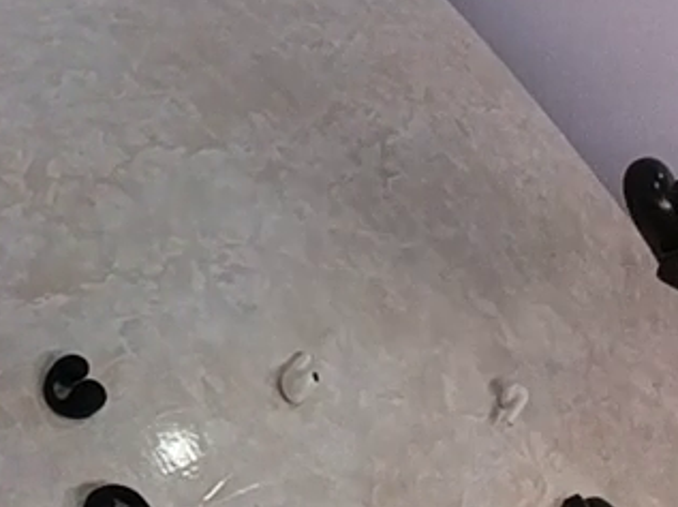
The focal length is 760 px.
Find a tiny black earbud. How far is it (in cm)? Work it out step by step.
Location: (75, 396)
Opposite edges: (51, 367), (95, 411)
Apparent size = sqrt((95 - 51)**2 + (411 - 367)**2) = 62 px
Physical size ~ 2.5 cm
Distance from the camera = focal length * physical size / apparent size = 760 * 2.5 / 62 = 30.6 cm
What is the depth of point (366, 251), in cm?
44.7
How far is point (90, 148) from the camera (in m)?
0.393
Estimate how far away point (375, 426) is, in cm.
36.2
